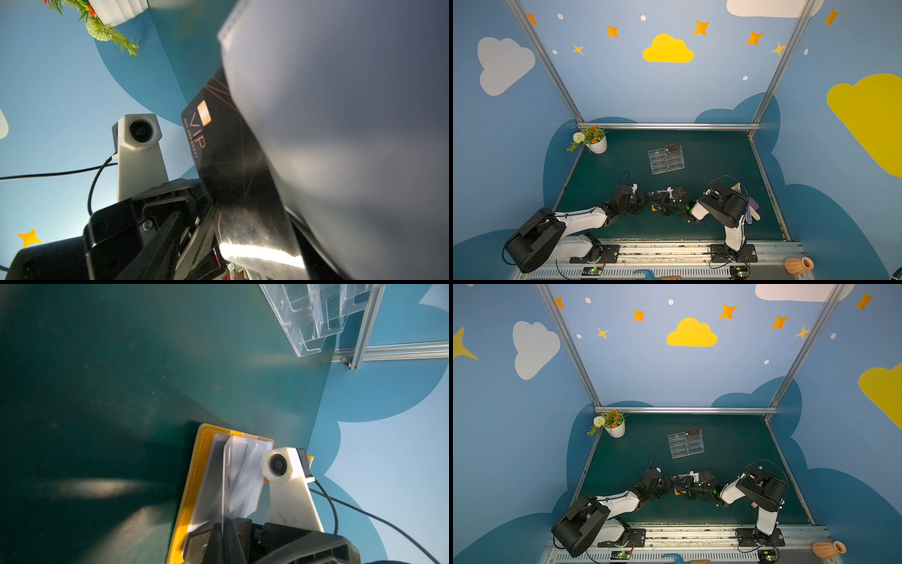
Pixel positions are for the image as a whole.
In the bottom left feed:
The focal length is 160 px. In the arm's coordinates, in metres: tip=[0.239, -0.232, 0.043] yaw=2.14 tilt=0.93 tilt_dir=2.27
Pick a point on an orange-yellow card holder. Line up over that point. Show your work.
Orange-yellow card holder: pixel (192, 477)
Going straight down, the gripper lands at: (188, 509)
Error right in the picture ≈ 0.006 m
Error up in the picture ≈ 0.020 m
Picture right, in the arm's axes = (cos(yaw), sin(yaw)) = (cos(2.14), sin(2.14)) = (-0.539, 0.842)
Picture up, in the arm's axes = (-sin(yaw), cos(yaw)) = (-0.842, -0.539)
Move = error right × picture right + error up × picture up = 0.006 × (-0.539, 0.842) + 0.020 × (-0.842, -0.539) = (-0.020, -0.006) m
Target = tip + move = (0.239, -0.232) + (-0.020, -0.006) = (0.219, -0.238) m
Distance to move = √((-0.020)² + (-0.006)²) = 0.021 m
Already lined up (within 0.02 m)? 0.021 ≥ 0.02, so no
